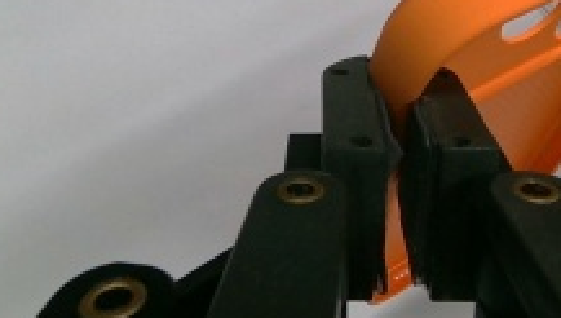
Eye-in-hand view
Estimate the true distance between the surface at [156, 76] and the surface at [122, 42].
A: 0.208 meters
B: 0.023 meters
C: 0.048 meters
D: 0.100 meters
B: 0.023 meters
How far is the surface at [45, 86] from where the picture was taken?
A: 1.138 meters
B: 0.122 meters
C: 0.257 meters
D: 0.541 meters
C: 0.257 meters
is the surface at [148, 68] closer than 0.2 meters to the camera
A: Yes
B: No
B: No
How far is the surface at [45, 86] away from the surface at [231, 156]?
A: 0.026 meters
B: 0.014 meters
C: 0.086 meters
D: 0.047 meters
C: 0.086 meters
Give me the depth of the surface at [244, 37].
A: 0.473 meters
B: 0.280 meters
B: 0.280 meters
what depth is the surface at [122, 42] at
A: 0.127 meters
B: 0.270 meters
B: 0.270 meters
